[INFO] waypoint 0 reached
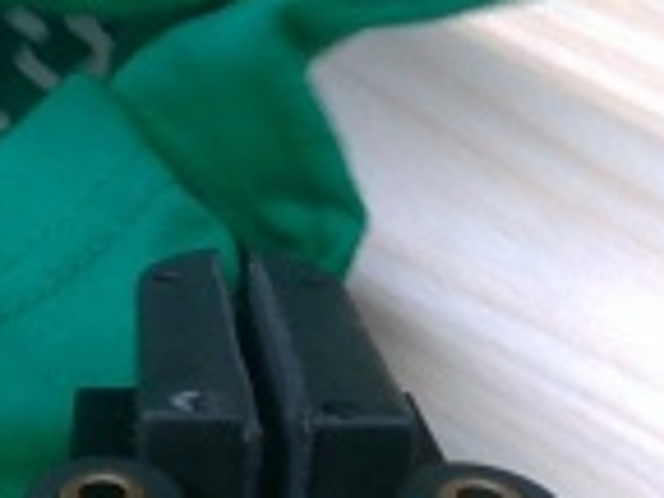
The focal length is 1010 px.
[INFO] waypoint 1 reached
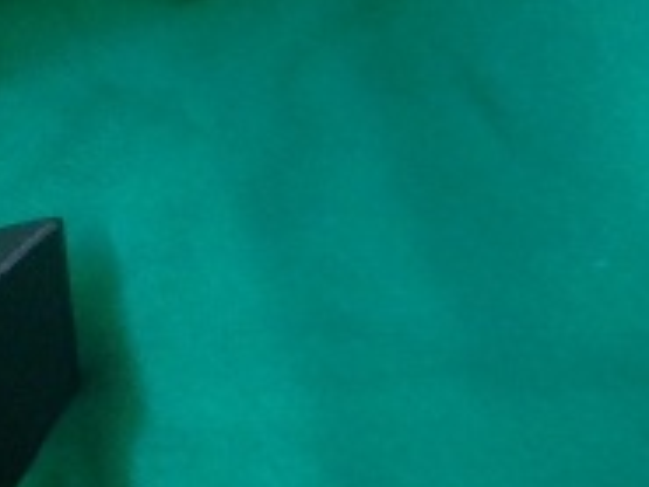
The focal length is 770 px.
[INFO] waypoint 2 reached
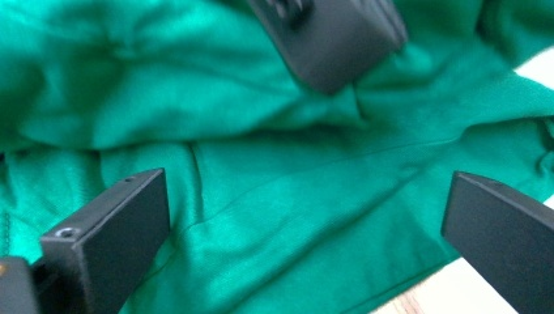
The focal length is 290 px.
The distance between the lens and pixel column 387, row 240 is 8.8 centimetres.
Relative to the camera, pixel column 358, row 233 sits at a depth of 8.9 centimetres.
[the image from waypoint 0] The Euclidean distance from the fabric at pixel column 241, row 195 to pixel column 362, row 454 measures 8.4 centimetres.
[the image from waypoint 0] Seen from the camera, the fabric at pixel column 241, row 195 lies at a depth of 15.5 centimetres.
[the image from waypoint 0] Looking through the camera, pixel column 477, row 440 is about 15.1 centimetres away.
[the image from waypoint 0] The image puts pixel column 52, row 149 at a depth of 16.1 centimetres.
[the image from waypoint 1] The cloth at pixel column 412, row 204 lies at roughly 10.7 centimetres from the camera.
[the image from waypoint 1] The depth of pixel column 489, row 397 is 9.6 centimetres.
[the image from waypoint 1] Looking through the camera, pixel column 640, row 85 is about 11.5 centimetres away.
